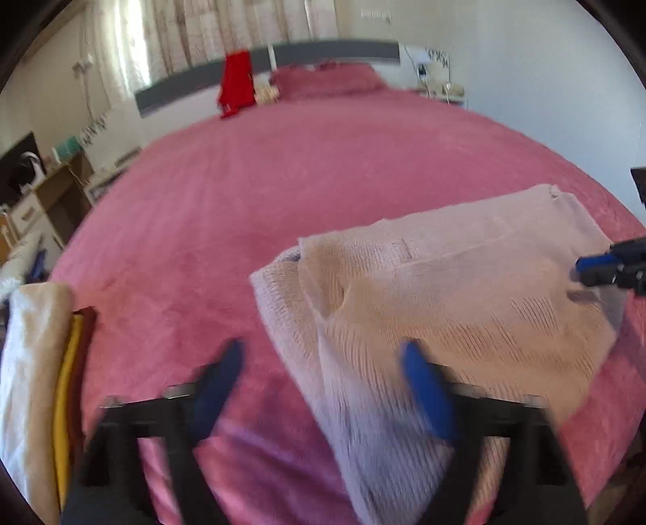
1. Estimate the real-world distance between the red garment at column 236, row 85 and the surface at column 471, row 367. In inches, please. Roughly is fine.
The distance is about 68 inches.
2. Estimate the real-world distance between the surface at column 266, row 90 and the surface at column 504, row 297. In inches, please. Roughly is fine.
The distance is about 64 inches.
3. Estimate the real-world distance between the surface at column 214, row 232 and the pale pink knit sweater at column 464, row 307. In inches, please. Roughly is fine.
The distance is about 11 inches.
4. Estimate the real-world distance between the surface at column 444, row 90 and the surface at column 208, row 253. In inches, please. Roughly is fine.
The distance is about 83 inches.
5. How far away from the viewer does the red garment at column 236, row 85 sit? In inches, please. Roughly is fine.
About 46 inches.
